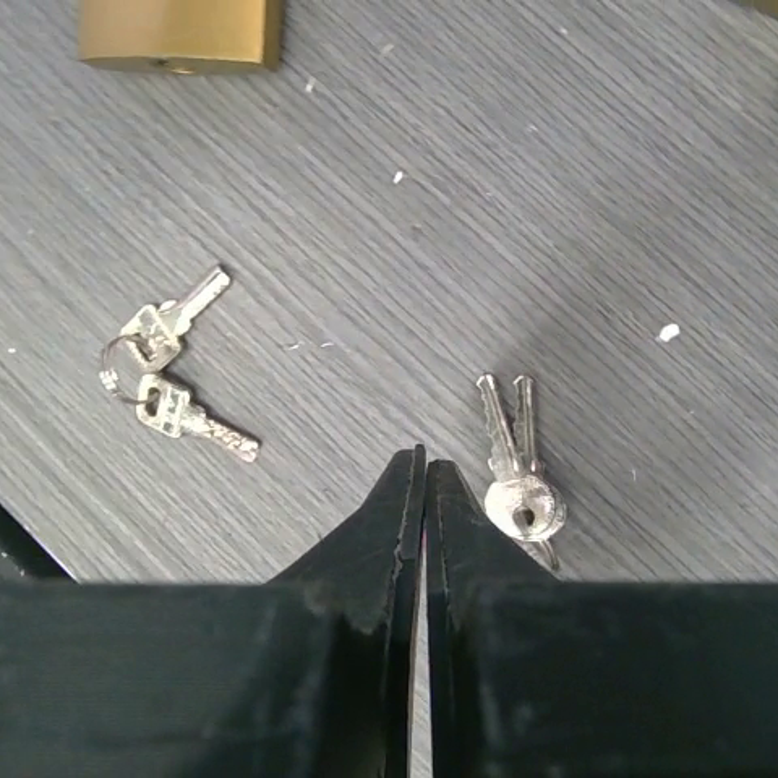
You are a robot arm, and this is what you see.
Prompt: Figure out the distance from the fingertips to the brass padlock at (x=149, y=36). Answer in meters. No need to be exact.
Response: 0.13 m

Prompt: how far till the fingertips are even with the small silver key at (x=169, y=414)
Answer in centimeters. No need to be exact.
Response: 5 cm

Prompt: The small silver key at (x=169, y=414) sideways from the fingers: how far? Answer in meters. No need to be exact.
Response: left 0.08 m

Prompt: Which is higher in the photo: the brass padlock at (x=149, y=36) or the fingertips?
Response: the brass padlock at (x=149, y=36)

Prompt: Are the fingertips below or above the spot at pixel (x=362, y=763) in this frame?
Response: above

